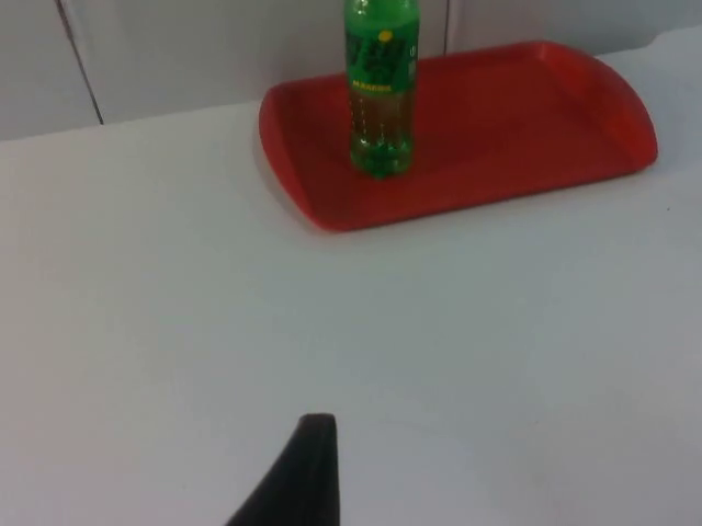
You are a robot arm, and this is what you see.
Which one is deeper in the image, point 630,351 or point 530,233? Reply in plain English.
Answer:
Point 530,233 is further away.
Check whether the distance from the camera to point 51,95 exceeds 0.5 metres. Reply YES or NO.
Answer:
YES
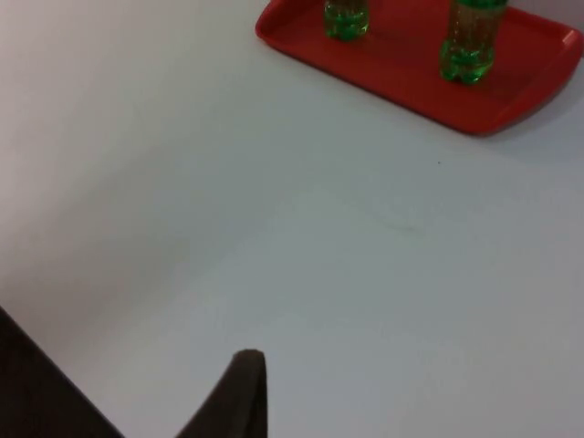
Which one is deeper in the image, point 135,402 or point 506,28? Reply in plain English.
Answer:
Point 506,28 is further away.
Check whether the distance from the camera to point 366,28 exceeds 0.5 metres. Reply YES or NO.
Answer:
YES
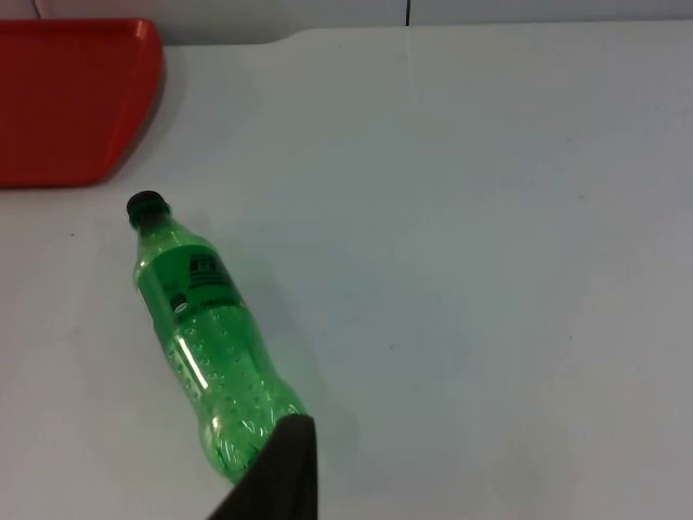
Which one is deeper in the image, point 288,66 or point 174,160? Reply in plain English.
Answer:
Point 288,66 is further away.
Check whether the distance from the camera to point 118,478 exceeds 0.9 metres. Reply YES or NO.
Answer:
NO
